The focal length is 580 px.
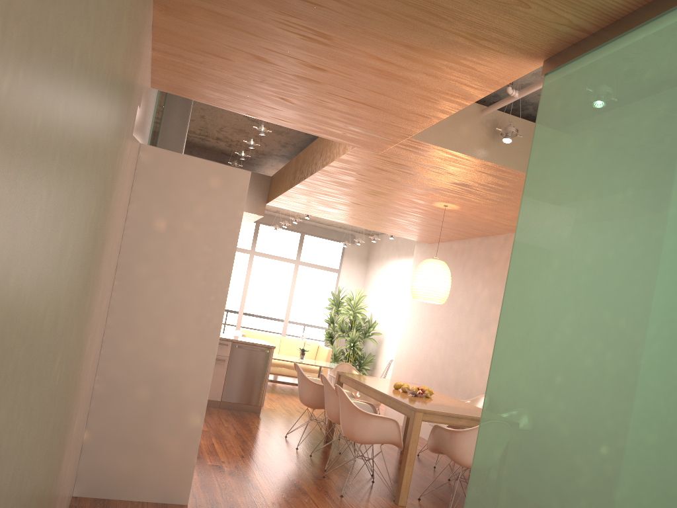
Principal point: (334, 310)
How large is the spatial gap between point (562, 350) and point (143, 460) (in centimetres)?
284

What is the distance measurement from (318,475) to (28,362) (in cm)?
431

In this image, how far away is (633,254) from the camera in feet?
5.84

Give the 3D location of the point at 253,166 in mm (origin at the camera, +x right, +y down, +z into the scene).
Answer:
(-1201, -2150, 8697)

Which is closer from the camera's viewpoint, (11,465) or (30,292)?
(30,292)

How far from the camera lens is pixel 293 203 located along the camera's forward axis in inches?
304

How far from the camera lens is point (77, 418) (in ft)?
9.25

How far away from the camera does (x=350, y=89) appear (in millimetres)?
3086

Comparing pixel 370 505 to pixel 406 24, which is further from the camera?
pixel 370 505

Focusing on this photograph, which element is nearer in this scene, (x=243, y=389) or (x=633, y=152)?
(x=633, y=152)

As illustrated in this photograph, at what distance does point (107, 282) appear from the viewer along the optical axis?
309cm

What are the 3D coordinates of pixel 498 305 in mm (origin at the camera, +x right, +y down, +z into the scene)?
(1954, -65, 6957)

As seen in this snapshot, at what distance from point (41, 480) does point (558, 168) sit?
208 centimetres

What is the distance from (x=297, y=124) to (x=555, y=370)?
253cm

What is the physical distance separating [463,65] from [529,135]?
7.19 feet

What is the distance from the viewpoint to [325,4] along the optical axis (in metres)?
2.28

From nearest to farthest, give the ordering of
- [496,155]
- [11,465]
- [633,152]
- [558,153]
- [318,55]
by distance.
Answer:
[11,465], [633,152], [558,153], [318,55], [496,155]

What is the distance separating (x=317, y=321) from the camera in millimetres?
13117

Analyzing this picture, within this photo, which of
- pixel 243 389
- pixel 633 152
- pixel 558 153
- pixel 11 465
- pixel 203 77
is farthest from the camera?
pixel 243 389

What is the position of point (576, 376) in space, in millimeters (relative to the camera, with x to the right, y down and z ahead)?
(795, 214, 1912)

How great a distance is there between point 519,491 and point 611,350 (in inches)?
24.6

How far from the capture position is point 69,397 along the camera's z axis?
216 centimetres

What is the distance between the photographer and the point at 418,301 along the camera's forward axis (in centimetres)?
898
